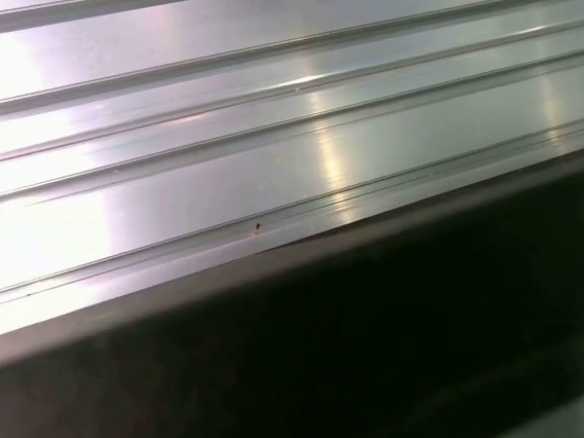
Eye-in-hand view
Which one's nearer, the spot at pixel column 376, row 192 or the spot at pixel column 55, row 195? Tell me briefly.
Answer: Pretty sure it's the spot at pixel column 55, row 195.
Relative to the camera, is the spot at pixel column 457, row 135 nearer than the spot at pixel column 25, row 34?
Answer: no
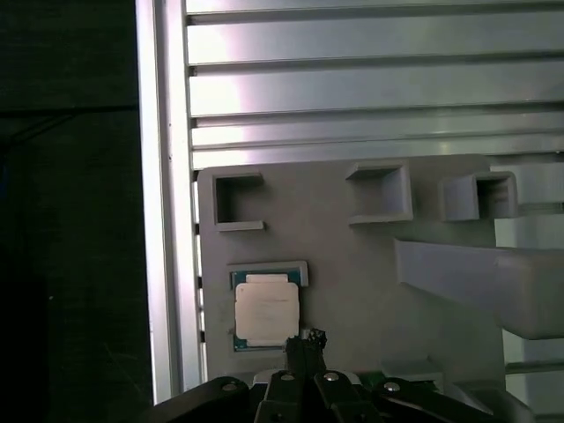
Which one's nearer, the spot at pixel column 413, row 81 or the spot at pixel column 122, row 372? Tell me briefly.
Answer: Pretty sure it's the spot at pixel column 413, row 81.
Relative to the camera, is the spot at pixel column 109, row 324 nearer than the spot at pixel column 464, row 359?
Answer: no
